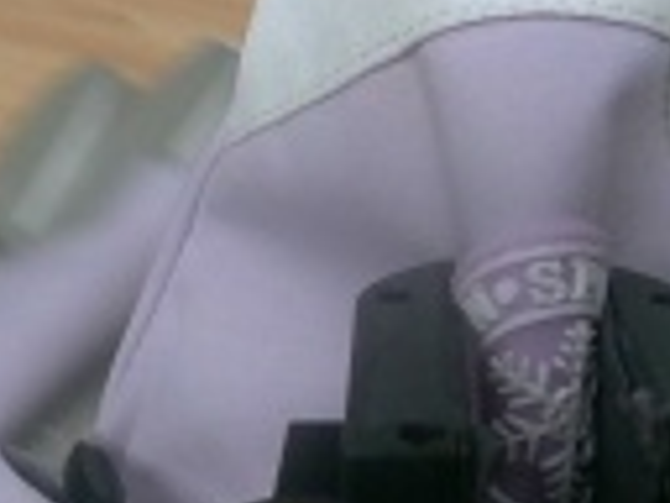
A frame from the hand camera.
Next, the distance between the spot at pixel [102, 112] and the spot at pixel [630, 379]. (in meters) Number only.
0.278
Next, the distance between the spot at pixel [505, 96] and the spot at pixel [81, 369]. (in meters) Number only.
0.188
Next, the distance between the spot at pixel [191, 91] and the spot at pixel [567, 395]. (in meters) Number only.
0.251
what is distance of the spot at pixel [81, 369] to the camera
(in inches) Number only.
10.4
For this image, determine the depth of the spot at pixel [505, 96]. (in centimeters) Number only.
9.4
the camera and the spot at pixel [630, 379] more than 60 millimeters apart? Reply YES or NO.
YES
